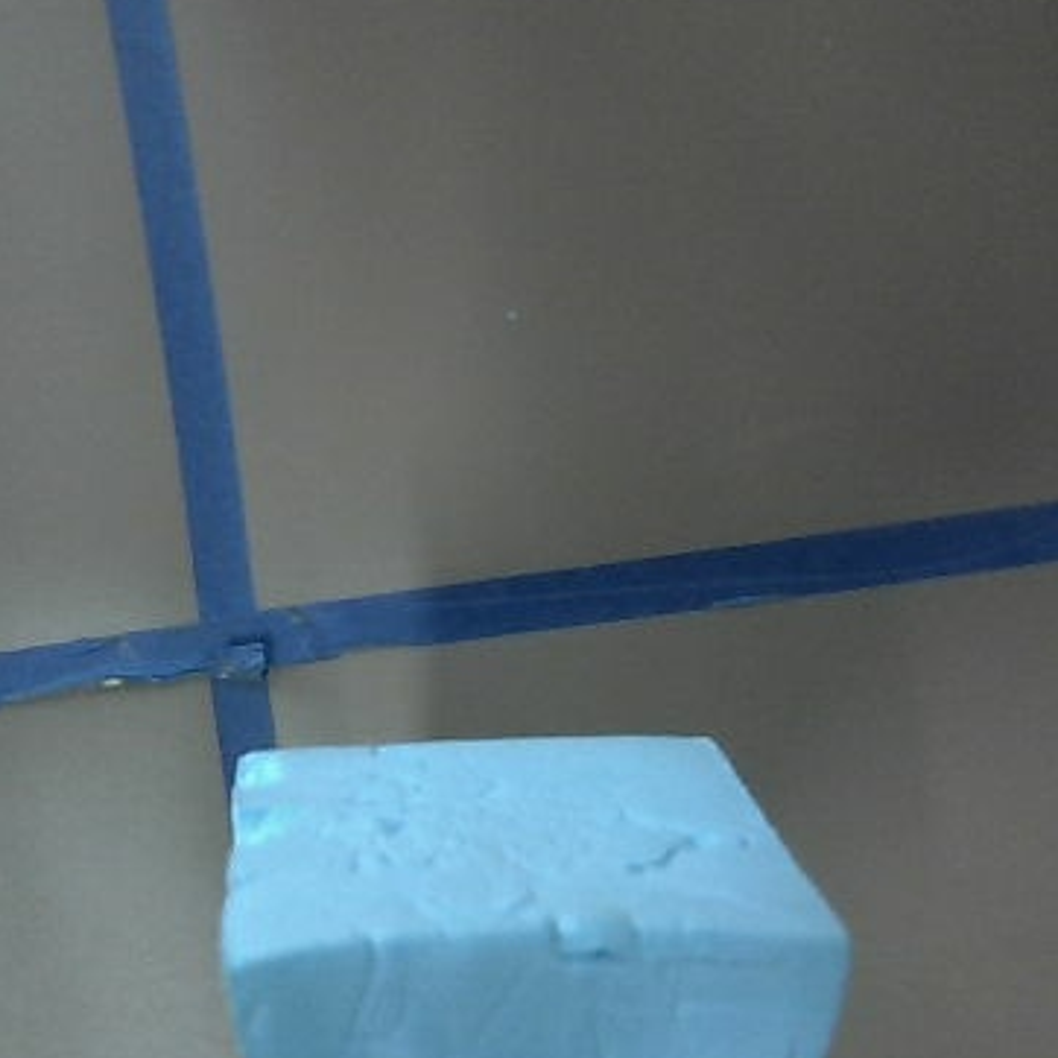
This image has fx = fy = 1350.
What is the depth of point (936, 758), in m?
0.230
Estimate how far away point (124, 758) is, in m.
0.238
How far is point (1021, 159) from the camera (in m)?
0.220
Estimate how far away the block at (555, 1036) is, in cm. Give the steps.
True size ≈ 5.6 cm
Opposite edges: (238, 1036), (828, 1036)
Apparent size = 828 - 238 = 590 px
Depth = focal length × true size / apparent size = 1350 × 5.6 / 590 = 12.8 cm
